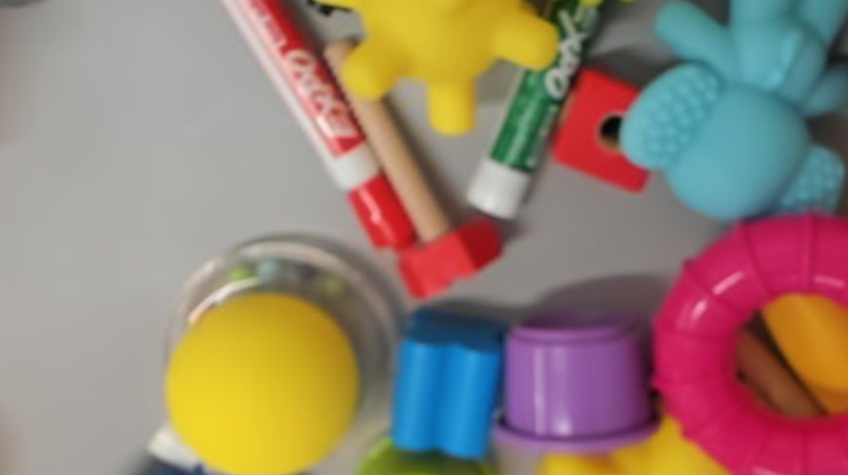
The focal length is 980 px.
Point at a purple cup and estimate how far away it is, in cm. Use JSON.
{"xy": [577, 398], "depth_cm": 32.2}
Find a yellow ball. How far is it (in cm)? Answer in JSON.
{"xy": [262, 379], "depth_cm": 31.2}
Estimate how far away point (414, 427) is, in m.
0.342
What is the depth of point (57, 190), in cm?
35.5
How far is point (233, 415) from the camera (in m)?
0.311
